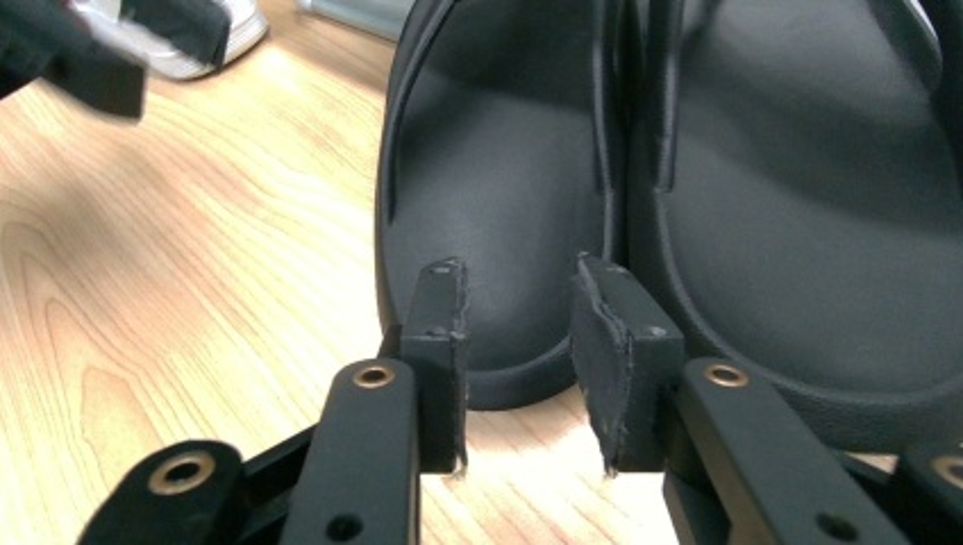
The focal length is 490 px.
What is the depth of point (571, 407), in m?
0.157
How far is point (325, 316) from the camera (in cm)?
19.8
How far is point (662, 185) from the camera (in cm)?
14.2
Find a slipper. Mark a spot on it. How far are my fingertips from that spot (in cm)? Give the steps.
Where the fingertips would meet: at (519, 309), depth ≈ 11.2 cm
Slipper: at (500, 169), depth ≈ 18.1 cm
Forward = object depth - fingertip depth = 18.1 - 11.2 = 6.9 cm
Right of the fingertips ≈ -0.1 cm
Down from the fingertips ≈ -4.7 cm
Straight-line distance = sqrt(forward^2 + right^2 + down^2) = sqrt(6.9^2 + (-0.1)^2 + (-4.7)^2) = 8.3 cm
